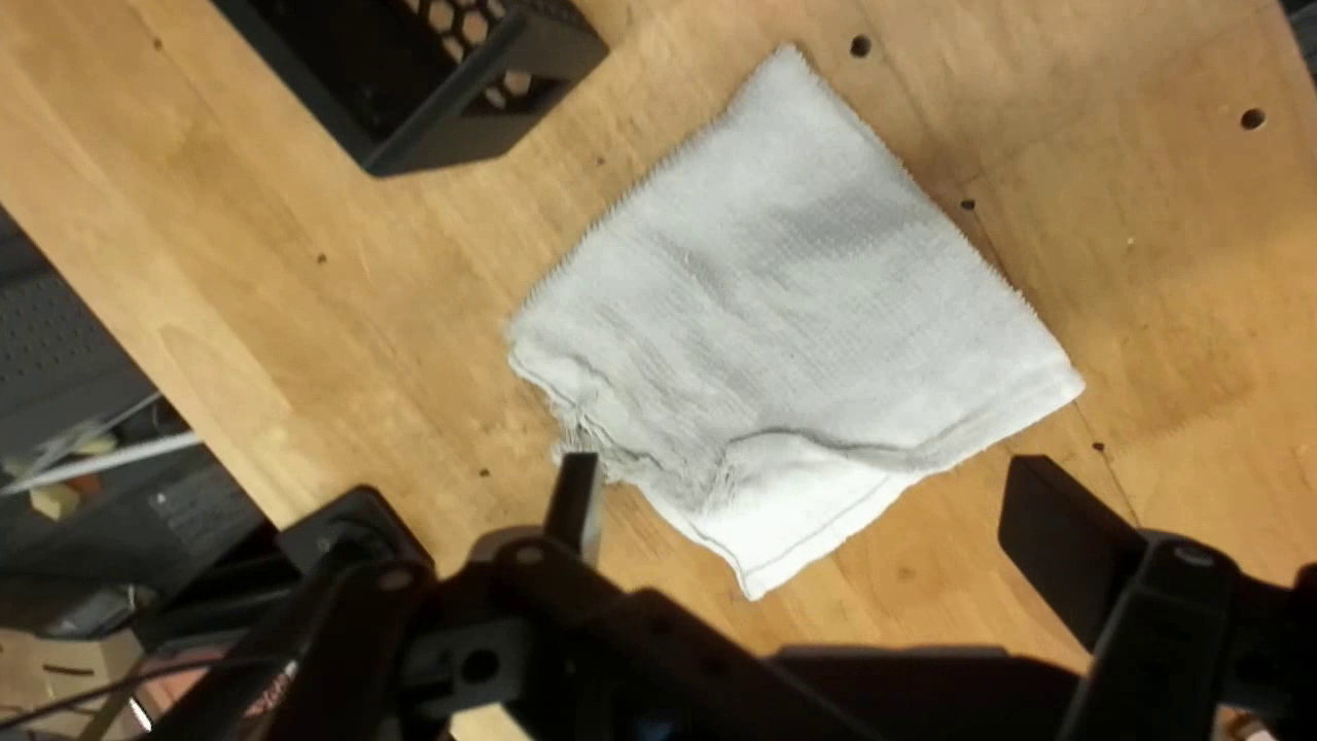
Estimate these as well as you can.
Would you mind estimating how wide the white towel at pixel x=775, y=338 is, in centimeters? 20.5 centimeters
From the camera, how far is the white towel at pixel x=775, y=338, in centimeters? 38.1 centimeters
